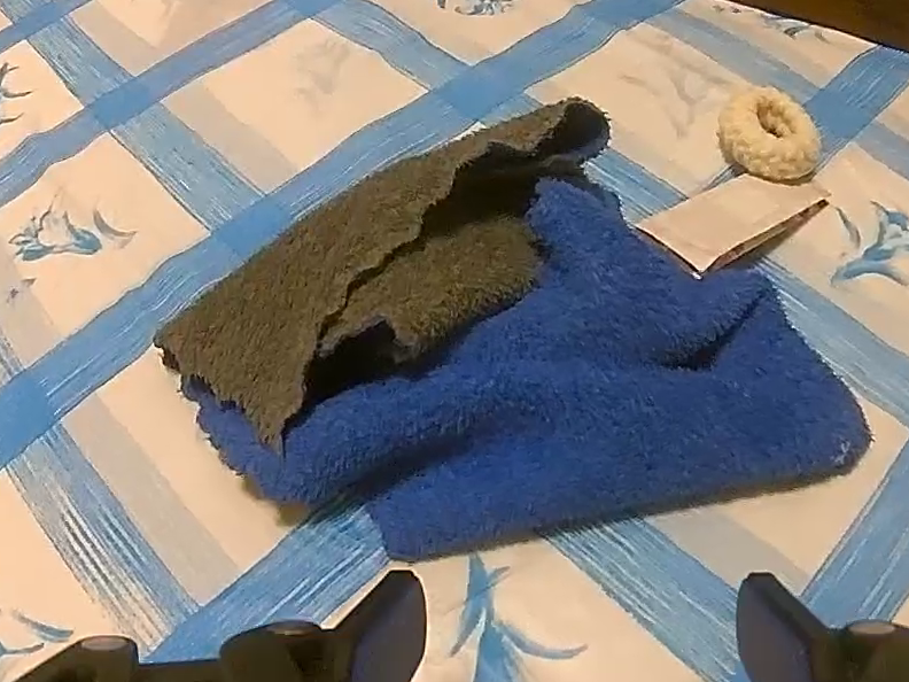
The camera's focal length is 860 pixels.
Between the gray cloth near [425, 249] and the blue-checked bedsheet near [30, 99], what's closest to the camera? the gray cloth
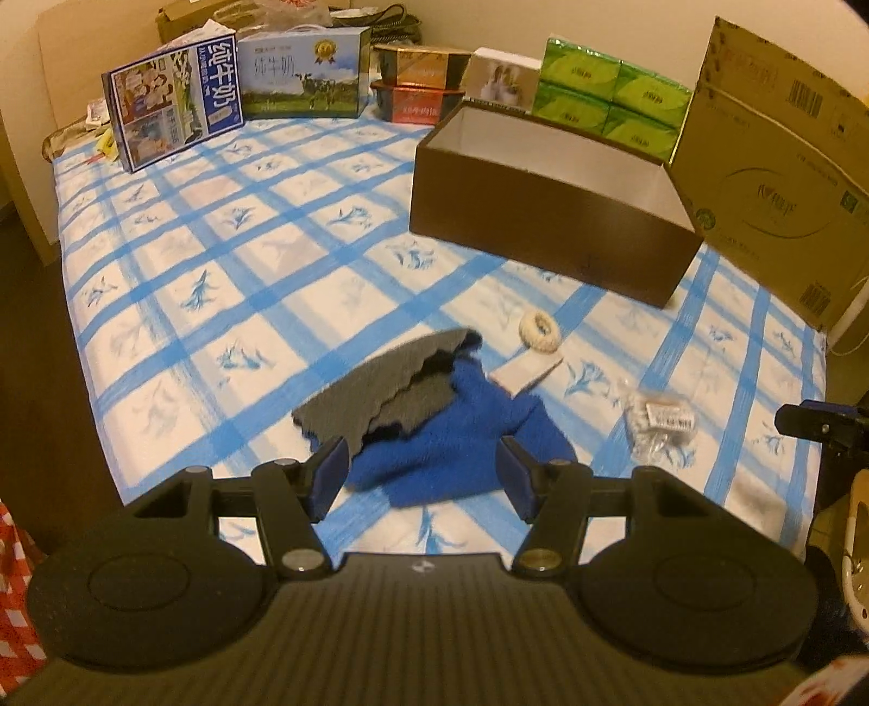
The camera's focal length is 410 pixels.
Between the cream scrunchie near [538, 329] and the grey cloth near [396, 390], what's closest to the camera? the grey cloth
